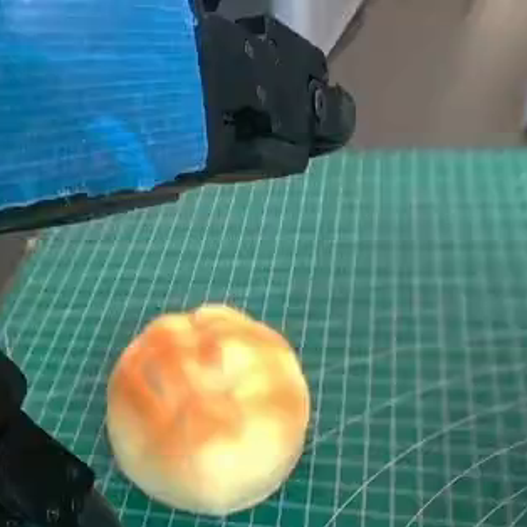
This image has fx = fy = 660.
Q: Locate a round golden bun with one point. If it isn't there, say "none".
A: <208, 406>
